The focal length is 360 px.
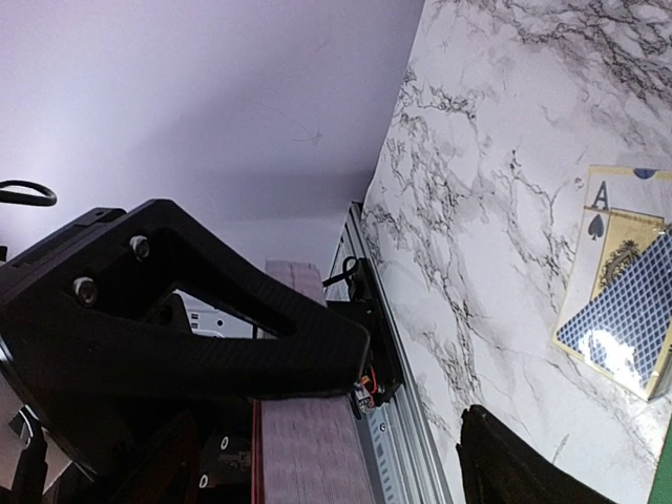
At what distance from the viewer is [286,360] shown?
6.6 centimetres

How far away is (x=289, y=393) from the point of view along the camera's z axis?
6.6 centimetres

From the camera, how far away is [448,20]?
305 mm

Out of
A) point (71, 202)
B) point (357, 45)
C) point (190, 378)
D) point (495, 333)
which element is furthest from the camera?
point (71, 202)

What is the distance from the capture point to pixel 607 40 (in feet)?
0.439

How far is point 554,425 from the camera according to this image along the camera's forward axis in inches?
6.26

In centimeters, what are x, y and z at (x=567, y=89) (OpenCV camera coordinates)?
(14.4, -9.5, 16.9)

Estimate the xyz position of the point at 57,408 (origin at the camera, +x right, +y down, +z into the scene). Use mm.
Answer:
(-72, 42, 71)

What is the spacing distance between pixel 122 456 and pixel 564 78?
11.21 inches

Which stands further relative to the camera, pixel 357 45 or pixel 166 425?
pixel 357 45

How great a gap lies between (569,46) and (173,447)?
26.9cm

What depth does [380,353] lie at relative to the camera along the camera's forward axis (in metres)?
0.396

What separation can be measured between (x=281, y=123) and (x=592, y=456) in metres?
0.502

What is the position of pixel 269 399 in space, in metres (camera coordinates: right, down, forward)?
(-0.011, 0.029, 0.066)

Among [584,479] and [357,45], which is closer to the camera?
[584,479]

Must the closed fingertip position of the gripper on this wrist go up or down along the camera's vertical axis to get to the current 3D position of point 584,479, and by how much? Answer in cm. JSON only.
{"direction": "down", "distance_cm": 6.7}

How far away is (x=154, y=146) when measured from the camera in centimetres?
48.5

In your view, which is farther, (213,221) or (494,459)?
(213,221)

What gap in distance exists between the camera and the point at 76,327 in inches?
2.32

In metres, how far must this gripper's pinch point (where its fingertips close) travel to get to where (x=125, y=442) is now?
0.070

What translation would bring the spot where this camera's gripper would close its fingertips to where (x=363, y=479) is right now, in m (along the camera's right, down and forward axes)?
(0.005, -0.015, -0.043)

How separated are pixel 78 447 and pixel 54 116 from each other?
0.549 m

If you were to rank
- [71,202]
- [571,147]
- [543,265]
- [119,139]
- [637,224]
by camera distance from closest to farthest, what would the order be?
[637,224] → [571,147] → [543,265] → [119,139] → [71,202]

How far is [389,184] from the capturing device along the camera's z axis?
444 millimetres

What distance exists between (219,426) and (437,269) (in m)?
0.239

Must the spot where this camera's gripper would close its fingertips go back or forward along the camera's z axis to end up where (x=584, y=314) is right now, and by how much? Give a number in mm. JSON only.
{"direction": "forward", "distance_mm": 43}

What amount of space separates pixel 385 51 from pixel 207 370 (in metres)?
0.479
